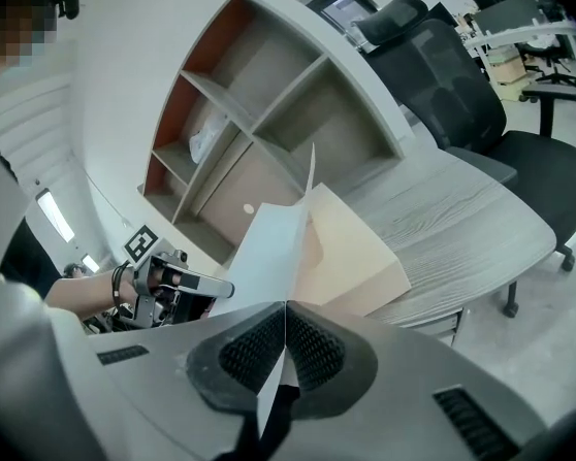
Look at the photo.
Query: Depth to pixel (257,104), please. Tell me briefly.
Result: 39 centimeters from the camera.
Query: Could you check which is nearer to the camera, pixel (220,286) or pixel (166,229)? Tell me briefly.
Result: Pixel (220,286), by the look of it.
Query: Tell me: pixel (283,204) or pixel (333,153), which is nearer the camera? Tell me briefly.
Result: Pixel (333,153) is closer to the camera.
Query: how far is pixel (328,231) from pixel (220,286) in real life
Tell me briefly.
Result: Looks like 17 centimeters.
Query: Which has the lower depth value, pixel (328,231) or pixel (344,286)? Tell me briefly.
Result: Pixel (344,286).
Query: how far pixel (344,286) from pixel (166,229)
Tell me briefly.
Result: Looks like 129 centimeters.
